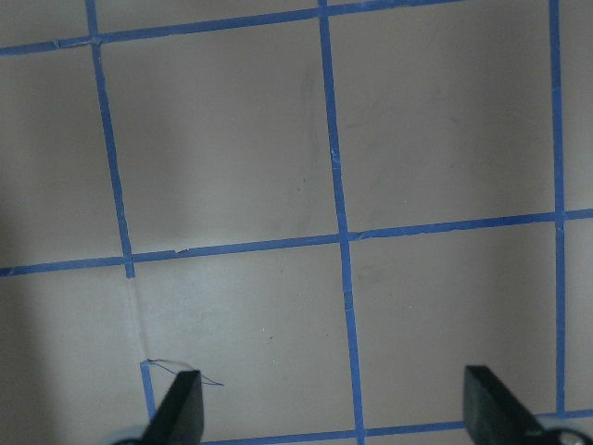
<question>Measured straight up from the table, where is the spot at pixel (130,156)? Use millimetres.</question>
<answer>0</answer>
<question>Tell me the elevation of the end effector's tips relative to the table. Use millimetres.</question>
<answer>324</answer>
